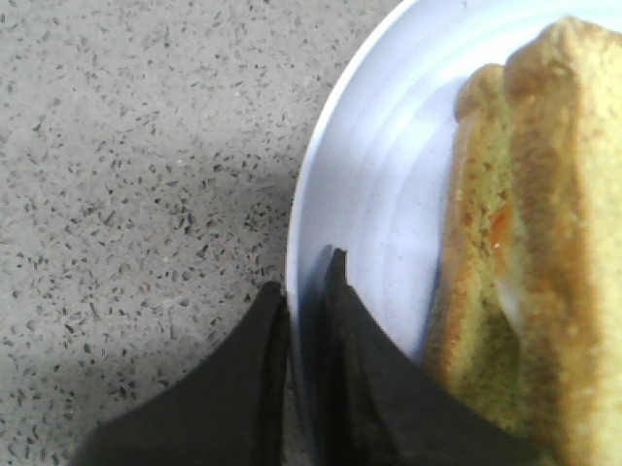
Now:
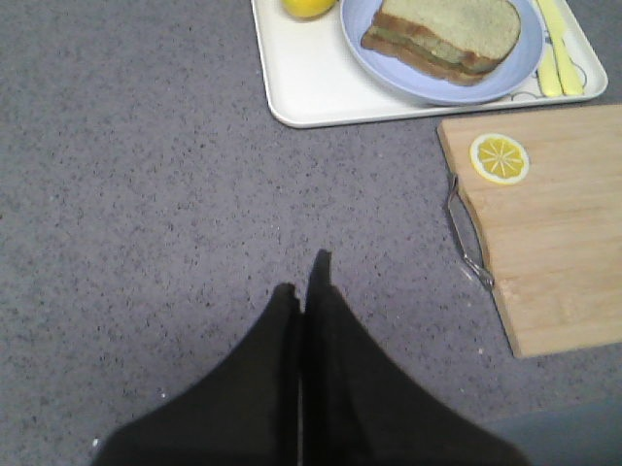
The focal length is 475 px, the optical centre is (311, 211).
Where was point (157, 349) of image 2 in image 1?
out of view
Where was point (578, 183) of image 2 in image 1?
out of view
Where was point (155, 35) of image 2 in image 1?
out of view
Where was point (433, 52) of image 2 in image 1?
out of view
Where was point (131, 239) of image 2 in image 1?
[67, 243]
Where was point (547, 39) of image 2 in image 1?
out of view
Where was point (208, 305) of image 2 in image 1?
out of view
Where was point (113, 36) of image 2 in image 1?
out of view
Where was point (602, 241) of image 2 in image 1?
out of view
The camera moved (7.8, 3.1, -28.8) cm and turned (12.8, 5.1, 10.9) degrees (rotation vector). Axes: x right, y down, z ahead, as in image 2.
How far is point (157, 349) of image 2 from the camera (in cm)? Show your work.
Match in image 1: out of view, so can't triangulate
Depth by eye ~ 37.9 cm
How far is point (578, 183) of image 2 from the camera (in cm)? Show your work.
Match in image 1: out of view, so can't triangulate
Depth by eye ~ 46.2 cm
